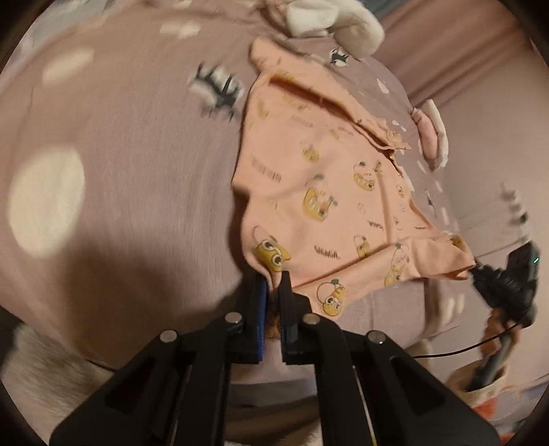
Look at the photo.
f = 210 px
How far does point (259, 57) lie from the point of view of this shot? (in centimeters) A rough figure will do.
26 cm

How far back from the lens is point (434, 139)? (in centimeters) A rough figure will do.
64 cm

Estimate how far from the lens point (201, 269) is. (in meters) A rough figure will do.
0.11 m

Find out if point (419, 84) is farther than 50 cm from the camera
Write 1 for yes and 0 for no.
1

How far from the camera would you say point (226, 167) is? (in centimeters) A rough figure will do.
15 cm

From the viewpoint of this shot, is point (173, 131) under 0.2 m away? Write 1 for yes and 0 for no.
1

